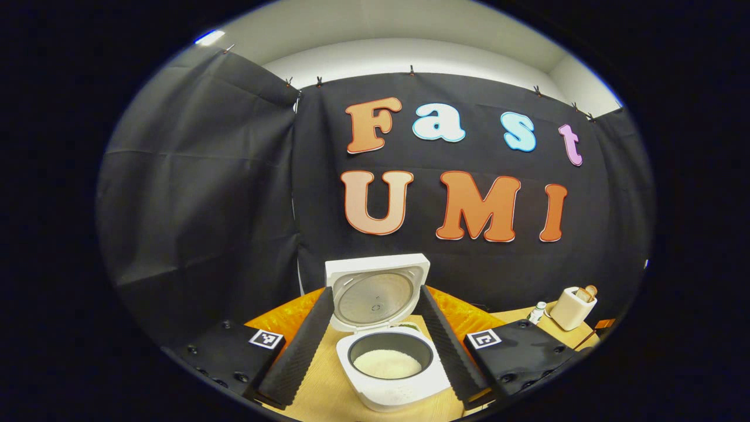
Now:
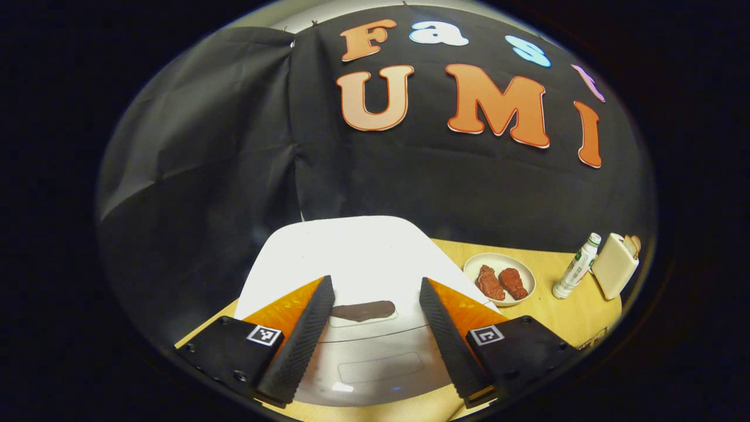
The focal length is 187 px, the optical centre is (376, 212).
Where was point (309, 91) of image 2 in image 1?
[313, 182]
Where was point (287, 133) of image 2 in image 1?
[290, 220]
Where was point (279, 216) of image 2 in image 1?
[284, 295]
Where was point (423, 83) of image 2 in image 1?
[419, 191]
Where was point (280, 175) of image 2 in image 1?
[284, 260]
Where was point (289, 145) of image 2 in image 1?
[293, 235]
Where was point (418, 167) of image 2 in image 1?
hidden
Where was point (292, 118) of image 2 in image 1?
[295, 206]
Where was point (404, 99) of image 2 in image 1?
[402, 209]
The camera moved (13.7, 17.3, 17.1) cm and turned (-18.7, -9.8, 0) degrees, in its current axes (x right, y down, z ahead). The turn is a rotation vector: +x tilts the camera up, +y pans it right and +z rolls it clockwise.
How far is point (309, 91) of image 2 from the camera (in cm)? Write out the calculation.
Match in image 1: (313, 182)
Lens distortion: too large to triangulate
Estimated depth: about 63.2 cm
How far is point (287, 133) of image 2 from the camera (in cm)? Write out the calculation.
Match in image 1: (290, 220)
Lens distortion: too large to triangulate
Estimated depth: about 74.6 cm
